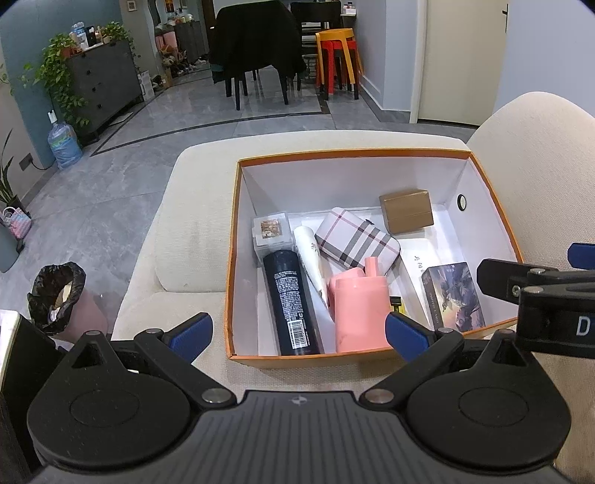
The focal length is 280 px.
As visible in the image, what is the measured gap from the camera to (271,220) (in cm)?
32.2

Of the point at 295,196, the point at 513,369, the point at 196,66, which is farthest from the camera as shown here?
the point at 196,66

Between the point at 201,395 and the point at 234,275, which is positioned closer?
the point at 201,395

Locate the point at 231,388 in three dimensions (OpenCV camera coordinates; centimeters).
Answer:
(-7.4, 15.1, 27.0)

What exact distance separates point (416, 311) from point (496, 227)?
0.443 ft

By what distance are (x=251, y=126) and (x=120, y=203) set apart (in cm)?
95.5

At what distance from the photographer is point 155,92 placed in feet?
9.531

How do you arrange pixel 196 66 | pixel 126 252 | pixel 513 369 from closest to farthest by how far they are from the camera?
pixel 513 369, pixel 126 252, pixel 196 66

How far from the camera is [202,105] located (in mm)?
2153

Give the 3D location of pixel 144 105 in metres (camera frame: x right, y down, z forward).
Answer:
(-1.780, -1.652, 2.535)

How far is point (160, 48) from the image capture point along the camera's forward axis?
10.494ft

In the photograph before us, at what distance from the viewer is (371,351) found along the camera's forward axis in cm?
20.2

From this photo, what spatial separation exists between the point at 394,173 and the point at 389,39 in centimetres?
149.7

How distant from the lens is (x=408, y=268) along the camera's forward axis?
0.303 metres

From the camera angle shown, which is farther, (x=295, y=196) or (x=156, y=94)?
(x=156, y=94)

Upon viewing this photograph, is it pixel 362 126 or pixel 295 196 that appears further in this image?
pixel 362 126

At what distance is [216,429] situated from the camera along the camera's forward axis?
48 millimetres

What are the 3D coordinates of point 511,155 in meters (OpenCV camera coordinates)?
(0.364, -0.161, 0.353)

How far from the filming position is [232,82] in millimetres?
2216

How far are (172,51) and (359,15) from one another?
11.278ft

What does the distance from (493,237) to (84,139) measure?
2.980m

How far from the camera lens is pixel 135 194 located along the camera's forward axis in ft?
4.122

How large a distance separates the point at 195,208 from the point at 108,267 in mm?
825
